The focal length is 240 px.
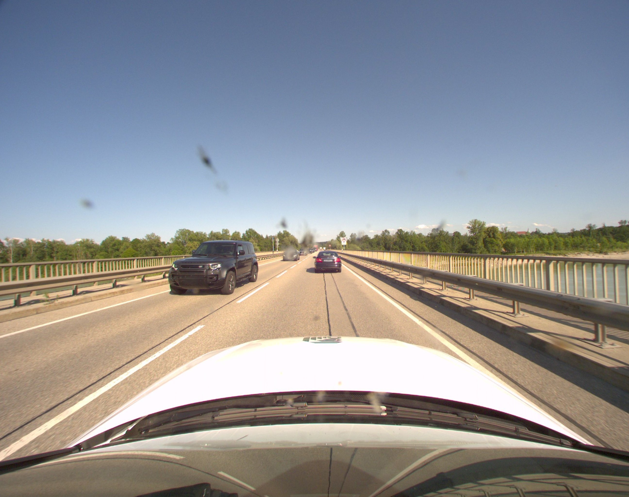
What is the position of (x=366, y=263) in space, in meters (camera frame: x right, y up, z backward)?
(3.85, -1.35, -19.04)

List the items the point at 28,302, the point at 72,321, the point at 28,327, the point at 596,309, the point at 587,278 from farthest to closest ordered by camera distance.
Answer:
1. the point at 28,302
2. the point at 72,321
3. the point at 28,327
4. the point at 587,278
5. the point at 596,309

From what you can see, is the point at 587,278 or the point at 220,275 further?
the point at 220,275

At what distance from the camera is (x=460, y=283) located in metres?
5.71

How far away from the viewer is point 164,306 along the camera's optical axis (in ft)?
20.8

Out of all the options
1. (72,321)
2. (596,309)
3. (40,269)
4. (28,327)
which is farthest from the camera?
(40,269)

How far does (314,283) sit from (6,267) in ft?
30.2

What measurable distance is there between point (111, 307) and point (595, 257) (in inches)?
423

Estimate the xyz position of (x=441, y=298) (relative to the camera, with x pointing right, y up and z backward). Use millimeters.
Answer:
(3216, -1332, -6159)

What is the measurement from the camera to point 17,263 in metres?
6.63

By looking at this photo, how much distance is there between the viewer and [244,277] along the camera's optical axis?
32.1 ft

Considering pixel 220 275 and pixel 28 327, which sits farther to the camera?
pixel 220 275

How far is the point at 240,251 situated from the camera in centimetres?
962

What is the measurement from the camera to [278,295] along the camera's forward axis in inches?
298

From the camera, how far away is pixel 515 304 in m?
4.52

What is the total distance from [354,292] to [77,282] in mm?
8394

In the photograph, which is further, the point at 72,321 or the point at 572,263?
the point at 72,321

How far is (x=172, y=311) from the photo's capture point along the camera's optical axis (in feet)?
18.9

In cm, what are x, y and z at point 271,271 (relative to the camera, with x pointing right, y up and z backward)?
(-316, -161, -1570)

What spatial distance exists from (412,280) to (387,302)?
136 inches

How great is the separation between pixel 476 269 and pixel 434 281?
1.61 meters

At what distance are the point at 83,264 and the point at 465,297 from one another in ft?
41.2

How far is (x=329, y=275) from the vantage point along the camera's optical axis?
13.1 meters
